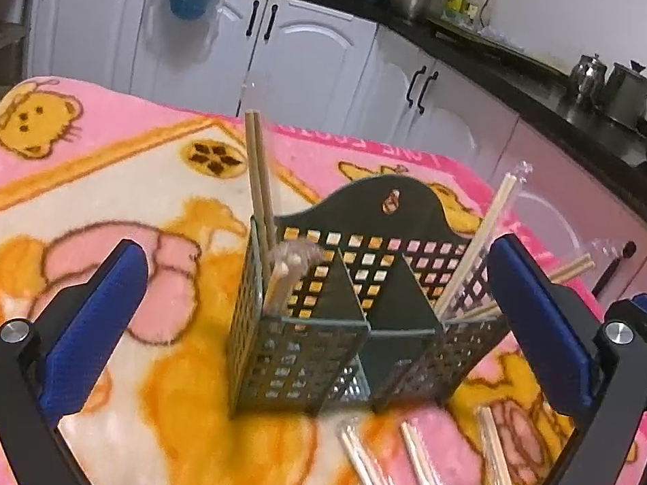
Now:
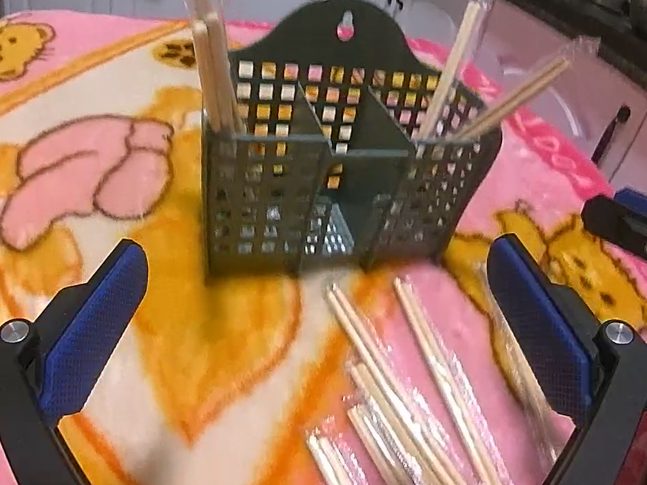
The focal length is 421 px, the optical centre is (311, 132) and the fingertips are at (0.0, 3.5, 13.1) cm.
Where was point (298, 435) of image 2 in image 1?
out of view
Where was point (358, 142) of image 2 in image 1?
[384, 299]
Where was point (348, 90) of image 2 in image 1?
[383, 256]
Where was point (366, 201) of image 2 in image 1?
[387, 359]
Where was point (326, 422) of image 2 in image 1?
out of view
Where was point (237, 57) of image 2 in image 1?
[285, 223]
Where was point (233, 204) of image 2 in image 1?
[269, 365]
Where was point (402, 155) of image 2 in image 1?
[428, 333]
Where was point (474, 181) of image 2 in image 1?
[487, 348]
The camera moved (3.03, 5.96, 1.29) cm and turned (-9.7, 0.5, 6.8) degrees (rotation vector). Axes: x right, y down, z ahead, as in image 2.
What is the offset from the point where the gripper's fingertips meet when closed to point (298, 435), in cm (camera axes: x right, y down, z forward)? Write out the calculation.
Same point in image 1: out of view, so can't triangulate
Depth ≈ 17.2 cm
Right of the camera ≈ -0.6 cm
Down from the camera ≈ 15.3 cm
From the fingertips = (right, down, depth) - fingertips = (-0.6, 15.3, 17.2) - (0.0, 3.5, 13.1) = (-0.6, 11.8, 4.1) cm
If I closed now, would that point be between the fingertips? no
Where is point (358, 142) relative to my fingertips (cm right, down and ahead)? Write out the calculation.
Same point in image 1: (384, 299)
Lens distortion: too large to triangulate
Depth ≈ 29.0 cm
Right of the camera = (x - centre x) × depth / focal length = (358 - 311) × 29.0 / 421 = 3.2 cm
Down from the camera = (y - centre y) × depth / focal length = (142 - 132) × 29.0 / 421 = 0.7 cm
From the fingertips = (right, down, depth) - fingertips = (3.2, 0.7, 29.0) - (0.0, 3.5, 13.1) = (3.2, -2.8, 15.9) cm
If I closed now, would that point be between the fingertips? no
